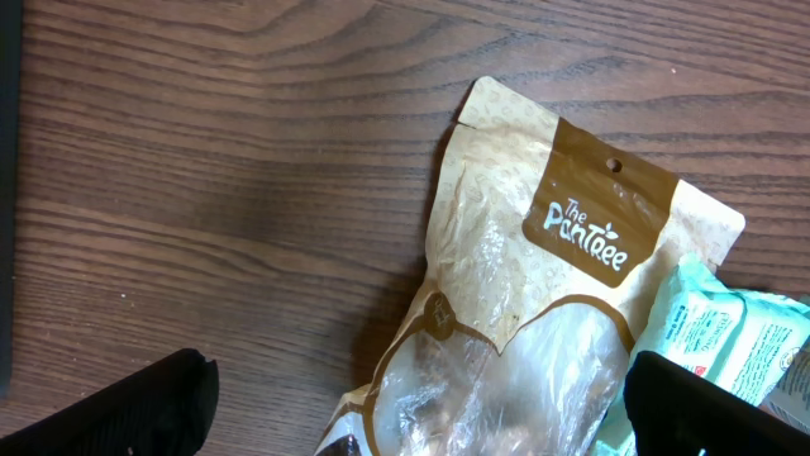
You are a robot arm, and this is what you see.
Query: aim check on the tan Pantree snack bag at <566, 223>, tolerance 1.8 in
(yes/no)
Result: no
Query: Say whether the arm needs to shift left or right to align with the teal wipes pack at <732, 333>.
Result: right
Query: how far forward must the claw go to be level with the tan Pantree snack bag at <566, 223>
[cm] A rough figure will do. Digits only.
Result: 9
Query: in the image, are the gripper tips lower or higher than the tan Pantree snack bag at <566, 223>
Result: lower
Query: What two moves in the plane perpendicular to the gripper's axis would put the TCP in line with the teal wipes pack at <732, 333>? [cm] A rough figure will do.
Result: 15 to the right; 5 down
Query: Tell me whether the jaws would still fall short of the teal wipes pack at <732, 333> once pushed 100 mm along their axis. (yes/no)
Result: no
